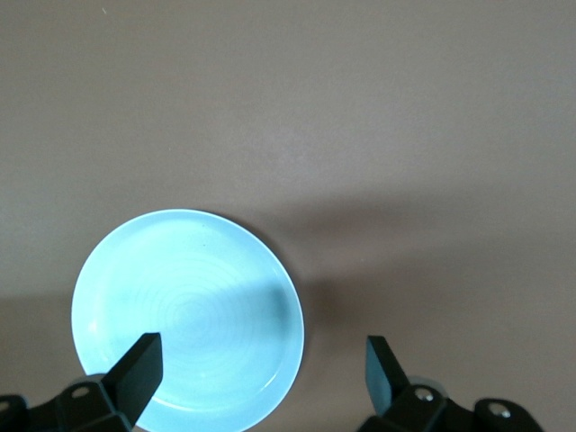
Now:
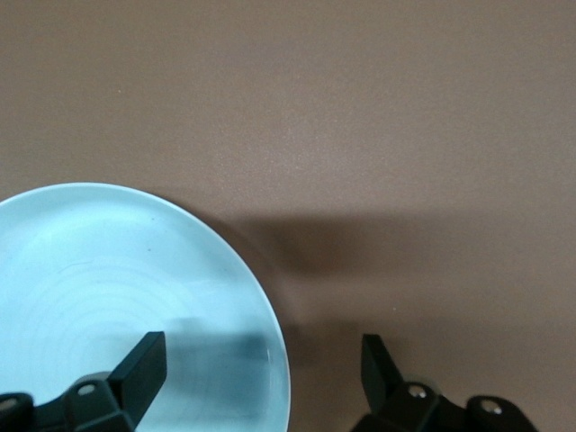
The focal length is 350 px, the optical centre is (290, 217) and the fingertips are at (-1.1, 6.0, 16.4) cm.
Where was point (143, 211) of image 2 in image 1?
[196, 221]
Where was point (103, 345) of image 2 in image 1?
[185, 307]
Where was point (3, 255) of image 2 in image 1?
[114, 264]
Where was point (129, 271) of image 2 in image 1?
[193, 260]
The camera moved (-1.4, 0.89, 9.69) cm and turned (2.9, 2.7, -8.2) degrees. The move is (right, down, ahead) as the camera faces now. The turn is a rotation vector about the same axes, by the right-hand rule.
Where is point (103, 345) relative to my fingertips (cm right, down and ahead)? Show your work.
Match in image 1: (185, 307)
Lens distortion: small
Without the rotation = (185, 307) rotated by (-2.9, -2.7, 8.2) degrees = (152, 310)
Disparity in x = 152 - 103 = 49 px
Pixels from centre = 152 - 290 = -138 px
Depth = (focal length * move right - pixels from centre * move ahead) / disparity = (350 * (-1.4) - (-138) * 9.69) / 49 = (-490 - (-1337.22)) / 49 = 847.22 / 49 = 17.3 cm
Right of the camera = (x - centre x) * depth / focal length = (103 - 290) * 17.3 / 350 = -9.2 cm
Down from the camera = (y - centre y) * depth / focal length = (345 - 217) * 17.3 / 350 = 6.3 cm
From the fingertips = (right, down, depth) - fingertips = (-9.2, 6.3, 17.3) - (-1.1, 6.0, 16.4) = (-8.1, 0.3, 0.9) cm
Between the fingers? no
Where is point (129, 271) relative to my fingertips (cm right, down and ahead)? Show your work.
Match in image 1: (193, 260)
Lens distortion: small
Without the rotation = (193, 260) rotated by (-2.9, -2.7, 8.2) degrees = (168, 263)
Disparity in x = 168 - 129 = 39 px
Pixels from centre = 168 - 290 = -122 px
Depth = (focal length * move right - pixels from centre * move ahead) / disparity = (350 * (-1.4) - (-122) * 9.69) / 39 = (-490 - (-1182.18)) / 39 = 692.18 / 39 = 17.7 cm
Right of the camera = (x - centre x) * depth / focal length = (129 - 290) * 17.7 / 350 = -8.1 cm
Down from the camera = (y - centre y) * depth / focal length = (271 - 217) * 17.7 / 350 = 2.7 cm
From the fingertips = (right, down, depth) - fingertips = (-8.1, 2.7, 17.7) - (-1.1, 6.0, 16.4) = (-7.0, -3.3, 1.3) cm
Between the fingers? no
